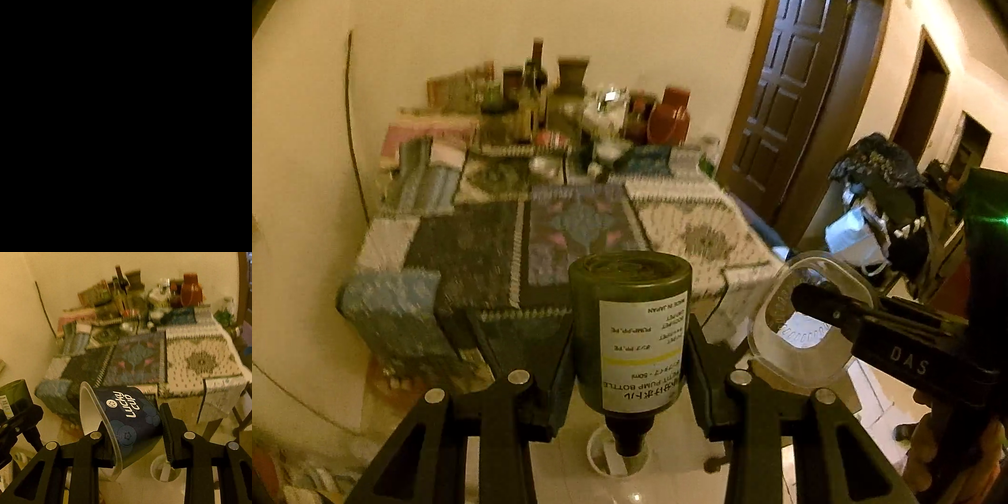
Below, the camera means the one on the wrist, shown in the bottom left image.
distance from pixel 182,350 to pixel 134,410, in metres? 0.413 m
distance from the small bin at 165,469 to the crushed paper cup at 120,416, in metres? 0.896 m
The small bin at 165,469 or pixel 134,410: which one is farther away from the camera? The small bin at 165,469
Could you estimate how far pixel 201,455 is from the camera, in metres? 0.057 m
Judge whether pixel 225,404 lies more than 0.29 m away from the camera. Reply YES or NO. YES
nearer the camera? the crushed paper cup at 120,416 or pixel 69,266 The crushed paper cup at 120,416
Which is nearer to us in this shot, pixel 217,423 or pixel 90,314? Pixel 217,423
